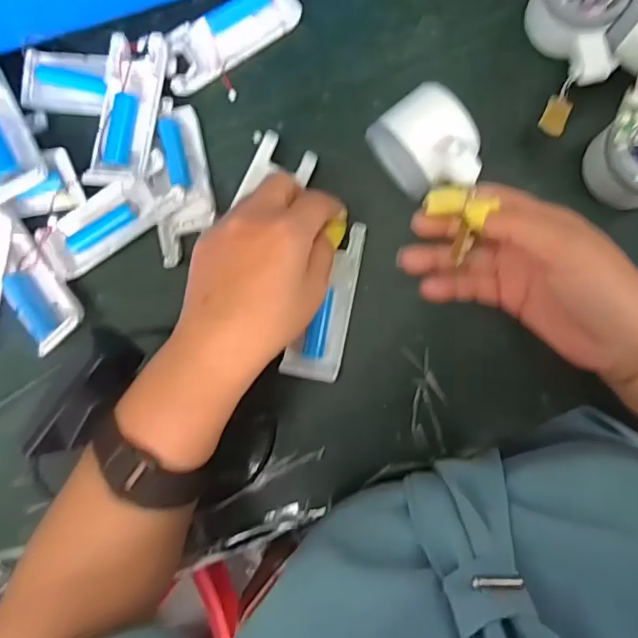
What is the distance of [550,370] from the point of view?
32.9cm

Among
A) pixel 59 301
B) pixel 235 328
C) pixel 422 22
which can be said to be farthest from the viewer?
pixel 59 301

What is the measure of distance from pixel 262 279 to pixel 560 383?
0.699 feet

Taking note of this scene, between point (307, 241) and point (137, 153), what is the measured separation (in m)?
0.15

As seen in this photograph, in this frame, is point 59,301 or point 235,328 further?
point 59,301

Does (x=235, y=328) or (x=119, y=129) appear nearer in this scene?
(x=235, y=328)

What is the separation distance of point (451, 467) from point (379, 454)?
6.0cm

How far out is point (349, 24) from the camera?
13.40 inches

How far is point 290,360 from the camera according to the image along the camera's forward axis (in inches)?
13.97

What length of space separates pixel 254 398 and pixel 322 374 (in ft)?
0.17

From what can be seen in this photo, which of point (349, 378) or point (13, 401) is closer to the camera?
point (349, 378)

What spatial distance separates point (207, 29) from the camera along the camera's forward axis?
0.35 metres

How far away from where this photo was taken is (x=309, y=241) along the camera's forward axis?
0.28m

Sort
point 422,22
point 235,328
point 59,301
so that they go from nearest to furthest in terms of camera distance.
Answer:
point 235,328
point 422,22
point 59,301

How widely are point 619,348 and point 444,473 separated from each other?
0.12 m

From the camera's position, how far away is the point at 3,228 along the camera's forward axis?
0.37m

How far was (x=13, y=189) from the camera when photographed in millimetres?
360

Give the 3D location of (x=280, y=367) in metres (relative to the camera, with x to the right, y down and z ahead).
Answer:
(-0.022, 0.030, 0.353)

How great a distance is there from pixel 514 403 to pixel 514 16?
27.7 cm

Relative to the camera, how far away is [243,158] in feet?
1.18

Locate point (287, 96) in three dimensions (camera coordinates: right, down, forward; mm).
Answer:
(-21, -163, 353)

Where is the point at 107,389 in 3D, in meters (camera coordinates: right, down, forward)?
(-0.108, 0.035, 0.296)

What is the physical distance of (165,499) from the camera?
297 mm
